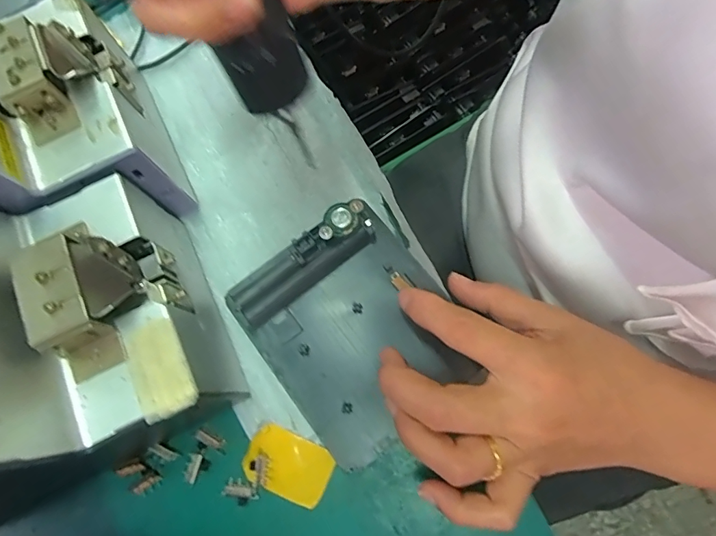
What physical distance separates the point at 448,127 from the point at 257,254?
1.230 feet

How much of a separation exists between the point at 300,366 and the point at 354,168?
13.6 cm

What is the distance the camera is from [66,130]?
0.237 meters

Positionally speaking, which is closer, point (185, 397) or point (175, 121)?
point (185, 397)

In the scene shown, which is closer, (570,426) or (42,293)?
(42,293)

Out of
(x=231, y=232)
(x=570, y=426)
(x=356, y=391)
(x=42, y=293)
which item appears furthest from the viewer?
(x=231, y=232)

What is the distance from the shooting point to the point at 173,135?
322 millimetres

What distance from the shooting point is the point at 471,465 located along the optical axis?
0.203 meters

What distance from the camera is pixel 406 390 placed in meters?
0.216

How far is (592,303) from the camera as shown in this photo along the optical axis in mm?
286

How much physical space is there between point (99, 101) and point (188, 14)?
0.399ft

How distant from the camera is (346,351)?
0.273 meters

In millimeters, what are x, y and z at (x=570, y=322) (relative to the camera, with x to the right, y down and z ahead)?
(111, 28, 235)

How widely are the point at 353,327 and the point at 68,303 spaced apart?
0.492 ft

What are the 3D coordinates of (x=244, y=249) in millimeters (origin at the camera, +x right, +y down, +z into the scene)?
(-74, -12, 293)

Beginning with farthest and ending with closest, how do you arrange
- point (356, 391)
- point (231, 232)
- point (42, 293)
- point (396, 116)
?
point (396, 116) > point (231, 232) > point (356, 391) > point (42, 293)

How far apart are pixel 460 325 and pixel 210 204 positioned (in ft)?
0.610

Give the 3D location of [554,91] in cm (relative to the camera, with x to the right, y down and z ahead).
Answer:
(11.1, -10.0, 25.4)

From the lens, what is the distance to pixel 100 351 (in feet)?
0.668

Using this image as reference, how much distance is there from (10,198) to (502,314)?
26.0 cm

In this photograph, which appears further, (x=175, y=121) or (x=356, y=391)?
(x=175, y=121)

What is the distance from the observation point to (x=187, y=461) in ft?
0.854

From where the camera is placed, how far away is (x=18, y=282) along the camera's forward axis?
0.624ft
